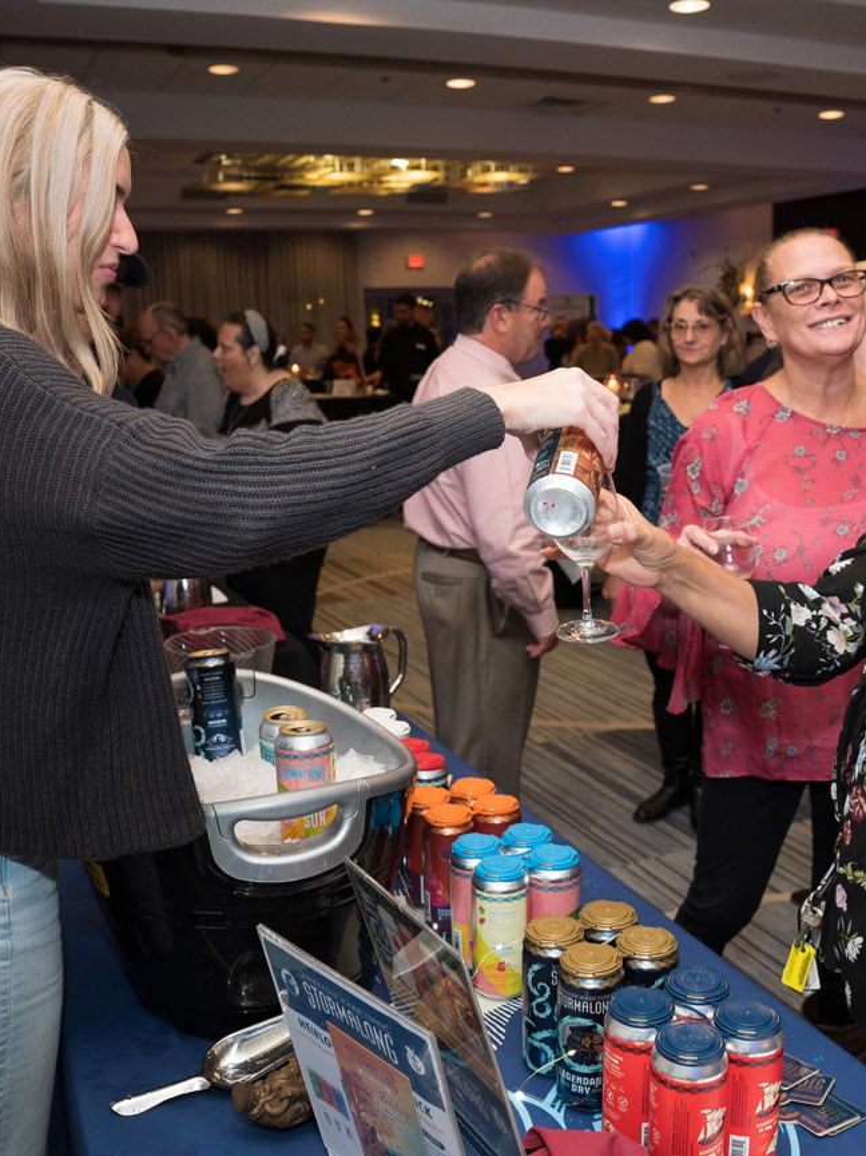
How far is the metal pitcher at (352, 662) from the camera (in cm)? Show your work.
Edges: (309, 639), (406, 639)
Real span across the view ~ 18.7 cm
Apparent span = 406 - 309 = 97 px
Focal length ~ 1130 px
Distance = focal length * real span / apparent span = 1130 * 18.7 / 97 = 217.8 cm
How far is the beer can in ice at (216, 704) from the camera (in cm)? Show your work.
Edges: (208, 648), (220, 758)
Real span across the view ~ 14.6 cm
Apparent span = sqrt((220 - 208)**2 + (758 - 648)**2) = 111 px
Distance = focal length * real span / apparent span = 1130 * 14.6 / 111 = 148.6 cm
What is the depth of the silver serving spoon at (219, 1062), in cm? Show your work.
Edges: (111, 1109), (290, 1037)
Real span across the view ~ 19.8 cm
Apparent span = sqrt((290 - 111)**2 + (1109 - 1037)**2) = 193 px
Distance = focal length * real span / apparent span = 1130 * 19.8 / 193 = 115.9 cm
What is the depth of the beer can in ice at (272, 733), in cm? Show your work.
Edges: (300, 706), (261, 758)
Real span across the view ~ 8.2 cm
Apparent span = sqrt((300 - 261)**2 + (758 - 706)**2) = 65 px
Distance = focal length * real span / apparent span = 1130 * 8.2 / 65 = 142.6 cm
